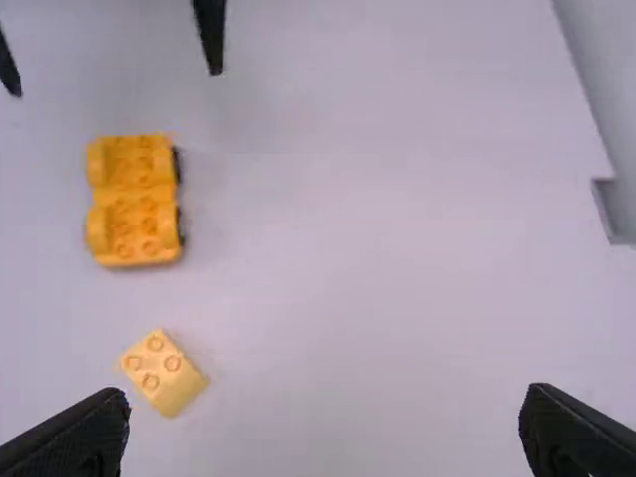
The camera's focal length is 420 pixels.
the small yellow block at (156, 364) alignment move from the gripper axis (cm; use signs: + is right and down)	[-10, 10]
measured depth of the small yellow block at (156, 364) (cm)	25
